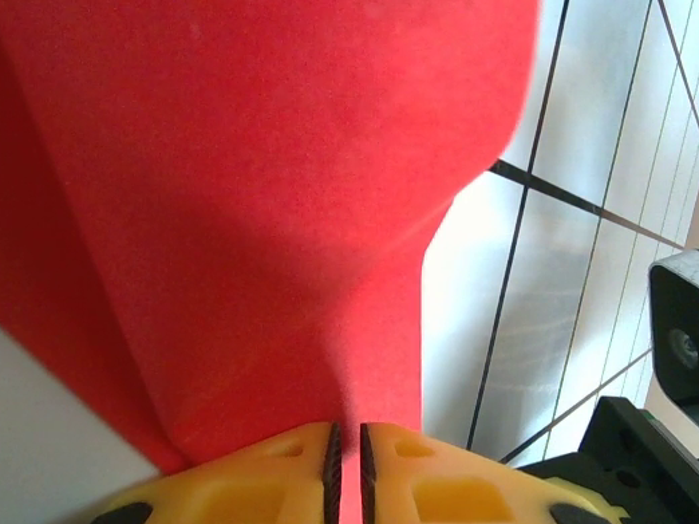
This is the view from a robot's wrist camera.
Q: distance between point (617,140) and point (631,233) in cm? Round it. Answer: About 9 cm apart.
Which one is less deep in the scene, point (631,233) or point (441,303)? Answer: Pretty sure it's point (441,303).
Is point (617,140) further back in the scene than point (634,263)? Answer: No.
Point (538,288) and point (655,180): how much farther off is the second one in cm? Round it. Answer: About 14 cm.
depth of point (42,481)
(Unit: cm) Round it. Answer: It's about 6 cm away.
